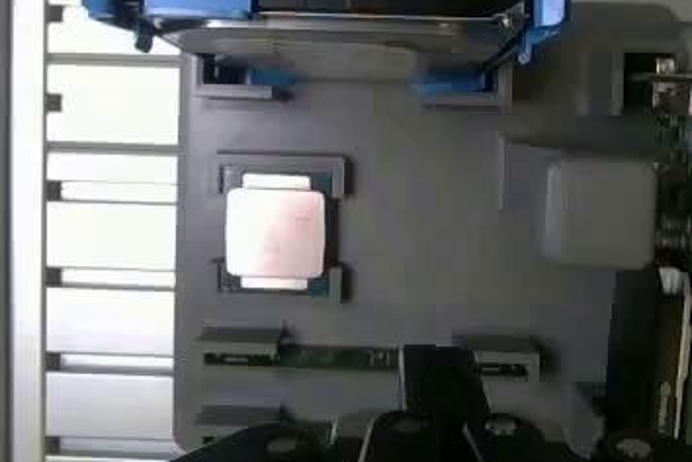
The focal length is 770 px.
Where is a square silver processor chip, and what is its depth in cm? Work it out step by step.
Position in the image: (276, 226)
Edge pixels: (225, 235), (325, 235)
Size in the image = 325 − 225 = 100 px
Physical size ≈ 4.2 cm
Depth = focal length × physical size ÷ size in the image = 770 × 4.2 ÷ 100 = 32.3 cm
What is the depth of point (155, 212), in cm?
34.9
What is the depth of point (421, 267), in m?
0.34
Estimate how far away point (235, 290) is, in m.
0.33
